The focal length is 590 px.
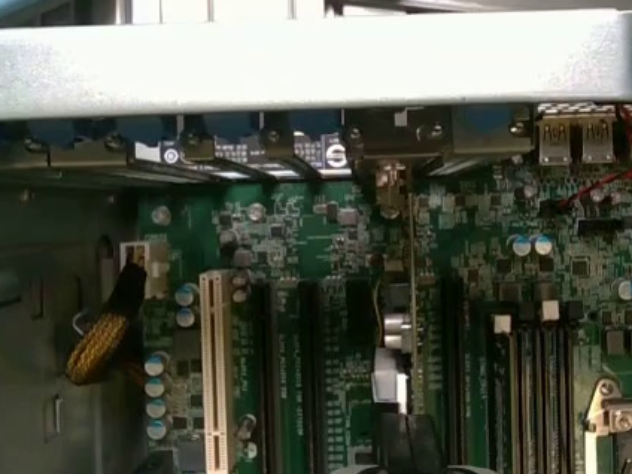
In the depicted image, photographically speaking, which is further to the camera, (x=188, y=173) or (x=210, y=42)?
(x=188, y=173)

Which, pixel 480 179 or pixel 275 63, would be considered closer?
pixel 275 63

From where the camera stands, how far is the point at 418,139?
0.146 meters

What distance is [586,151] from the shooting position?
0.763 ft

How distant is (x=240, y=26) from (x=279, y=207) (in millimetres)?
155

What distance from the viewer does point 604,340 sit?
0.815 feet

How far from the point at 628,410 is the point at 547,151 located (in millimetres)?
118

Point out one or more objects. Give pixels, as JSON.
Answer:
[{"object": "gpu", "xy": [403, 355]}]

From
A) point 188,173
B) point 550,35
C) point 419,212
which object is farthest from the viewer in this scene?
point 419,212

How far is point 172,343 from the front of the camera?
0.862 feet

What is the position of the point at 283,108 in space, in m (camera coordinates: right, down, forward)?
(-0.006, -0.024, 0.108)

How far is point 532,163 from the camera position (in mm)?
247

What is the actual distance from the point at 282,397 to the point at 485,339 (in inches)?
3.63

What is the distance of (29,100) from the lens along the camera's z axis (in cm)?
11.0

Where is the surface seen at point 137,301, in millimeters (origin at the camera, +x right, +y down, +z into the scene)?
(-61, 22, 209)

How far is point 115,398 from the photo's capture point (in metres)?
0.251

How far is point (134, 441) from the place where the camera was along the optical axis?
0.874ft

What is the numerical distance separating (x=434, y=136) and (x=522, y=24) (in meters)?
0.046
